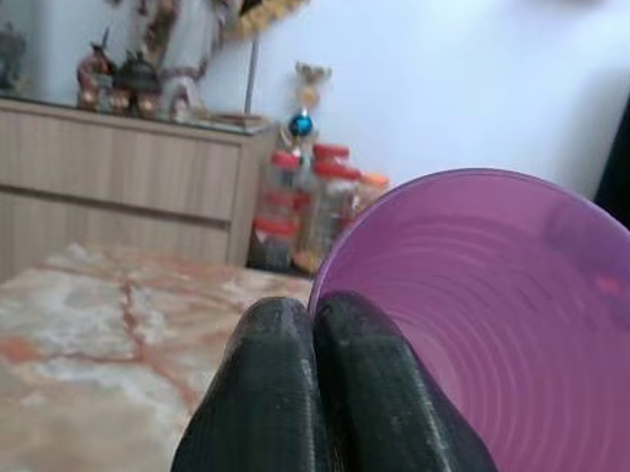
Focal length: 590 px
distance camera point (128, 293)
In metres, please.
Close to 0.698 metres.
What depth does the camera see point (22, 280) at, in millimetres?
It's about 671 millimetres away.
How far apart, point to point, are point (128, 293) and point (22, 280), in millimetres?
Roughly 125 millimetres in a straight line.
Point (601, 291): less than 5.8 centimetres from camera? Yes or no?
No.
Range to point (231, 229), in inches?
Maybe 45.1 inches.
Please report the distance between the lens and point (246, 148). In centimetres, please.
It's 111.9 centimetres away.
